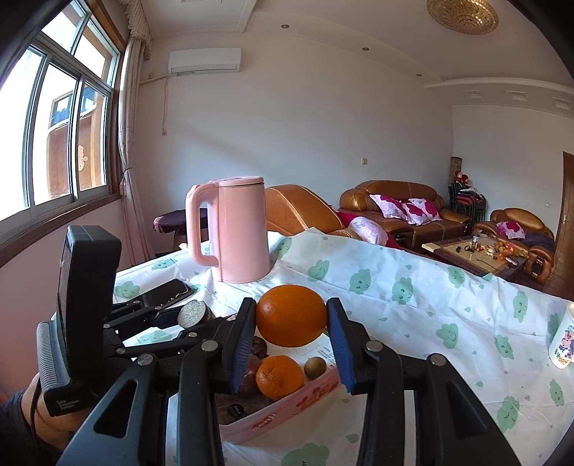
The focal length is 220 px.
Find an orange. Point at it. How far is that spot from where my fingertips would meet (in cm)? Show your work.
Where the fingertips would meet: pixel (291, 307), depth: about 12.9 cm
Orange: pixel (290, 313), depth: about 10.7 cm
Forward = object depth - fingertip depth = 10.7 - 12.9 = -2.2 cm
Right of the fingertips: about -0.1 cm
Down from the fingertips: about -0.4 cm
Distance = sqrt(forward^2 + right^2 + down^2) = sqrt((-2.2)^2 + (-0.1)^2 + (-0.4)^2) = 2.2 cm
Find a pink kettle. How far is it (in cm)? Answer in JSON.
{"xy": [236, 201], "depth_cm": 40.6}
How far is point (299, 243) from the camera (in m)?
0.534
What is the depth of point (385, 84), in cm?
248.1
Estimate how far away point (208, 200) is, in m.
0.393
